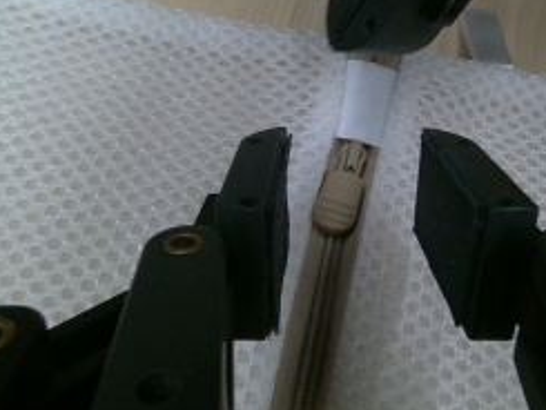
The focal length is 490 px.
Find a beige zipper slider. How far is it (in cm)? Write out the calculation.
Position in the image: (339, 201)
Edge pixels: (324, 183), (361, 193)
Span in the image = √((361 − 324)² + (193 − 183)²) = 38 px
Physical span ≈ 1.0 cm
Distance = focal length × physical span ÷ span in the image = 490 × 1.0 ÷ 38 = 12.9 cm
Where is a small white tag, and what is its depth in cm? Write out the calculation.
Position in the image: (371, 79)
Edge pixels: (345, 99), (387, 107)
Span in the image = √((387 − 345)² + (107 − 99)²) = 43 px
Physical span ≈ 1.3 cm
Distance = focal length × physical span ÷ span in the image = 490 × 1.3 ÷ 43 = 14.8 cm
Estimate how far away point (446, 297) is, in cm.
8.4
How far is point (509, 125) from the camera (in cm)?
14.6
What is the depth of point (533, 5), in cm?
17.0
